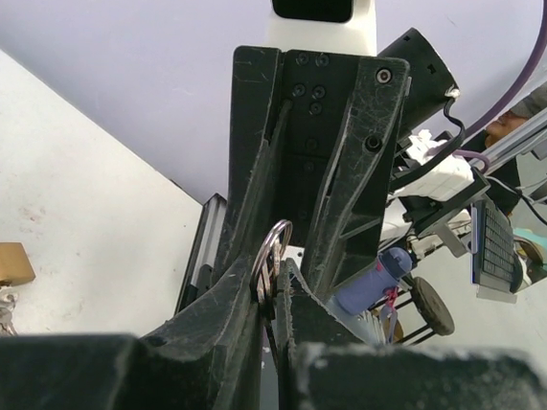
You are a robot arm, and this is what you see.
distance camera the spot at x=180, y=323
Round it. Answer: about 9 centimetres
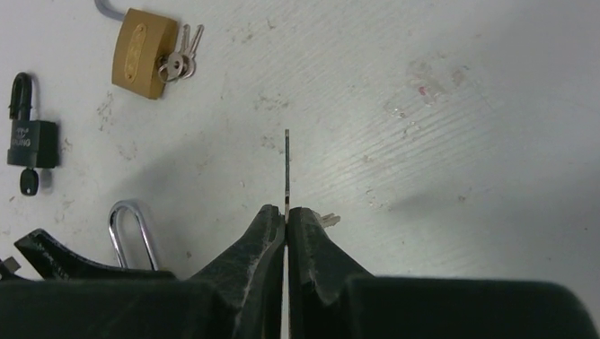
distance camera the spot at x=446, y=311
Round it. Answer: about 3 centimetres
